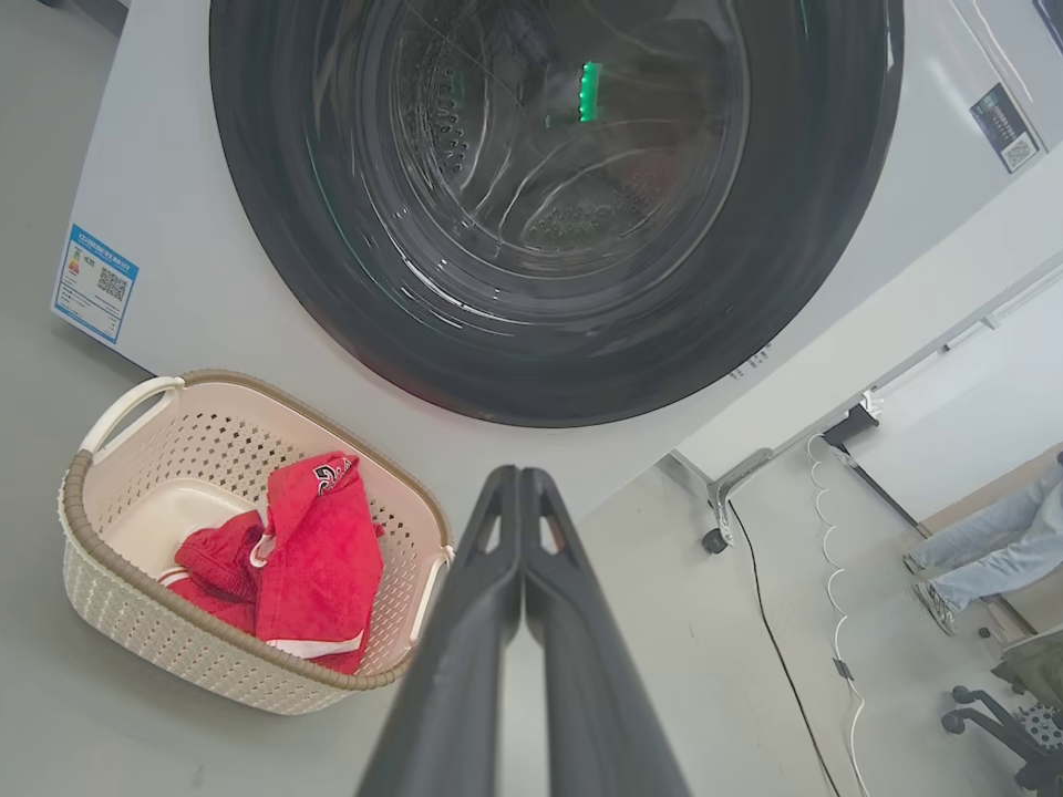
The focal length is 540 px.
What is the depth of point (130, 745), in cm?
37.2
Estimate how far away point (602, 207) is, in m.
0.43
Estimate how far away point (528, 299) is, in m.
0.45
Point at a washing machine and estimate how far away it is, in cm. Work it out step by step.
Position in the image: (504, 217)
Edge pixels: (60, 261), (910, 261)
Apparent size = 910 − 60 = 850 px
Real size ≈ 74.1 cm
Distance from the camera = focal length × real size ÷ apparent size = 540 × 74.1 ÷ 850 = 47.1 cm
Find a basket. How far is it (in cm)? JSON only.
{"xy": [160, 483], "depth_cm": 46.1}
